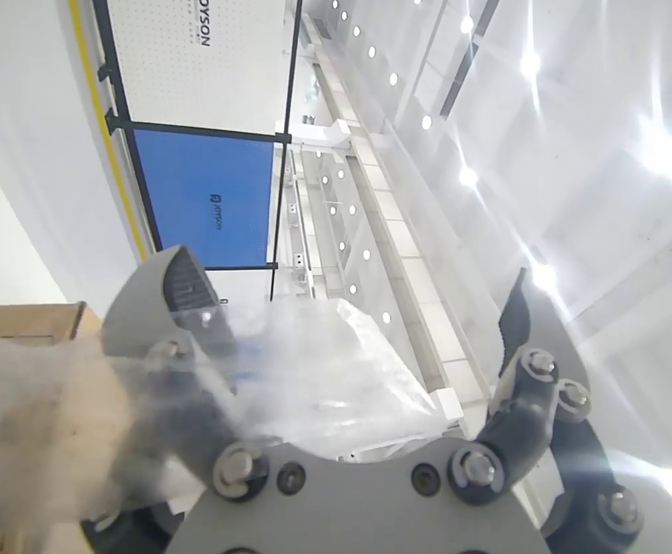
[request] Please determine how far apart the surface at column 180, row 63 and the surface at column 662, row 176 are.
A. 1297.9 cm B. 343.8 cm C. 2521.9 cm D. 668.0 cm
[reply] D
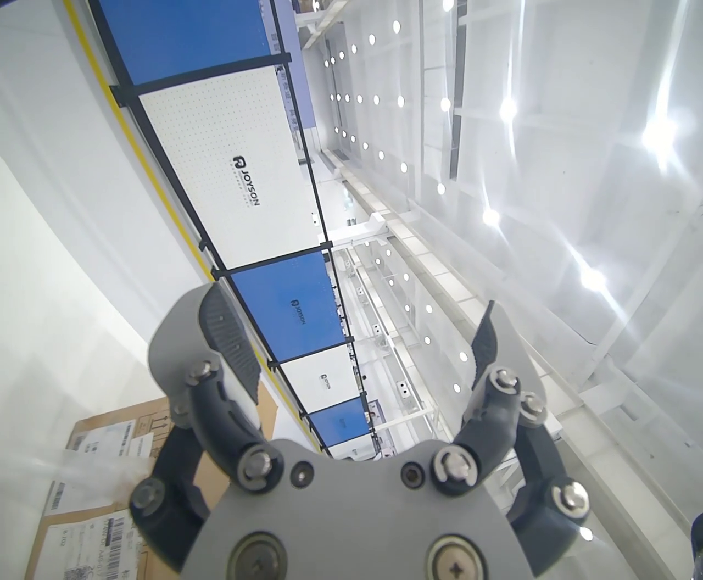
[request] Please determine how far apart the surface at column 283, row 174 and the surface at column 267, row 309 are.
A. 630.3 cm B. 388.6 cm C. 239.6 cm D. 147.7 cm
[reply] D
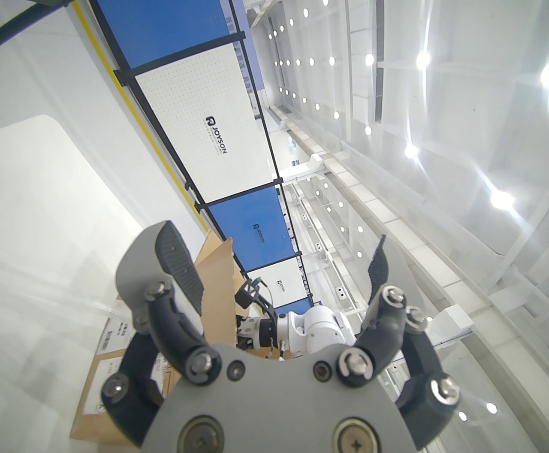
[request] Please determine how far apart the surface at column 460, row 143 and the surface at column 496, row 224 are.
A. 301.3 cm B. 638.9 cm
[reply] A
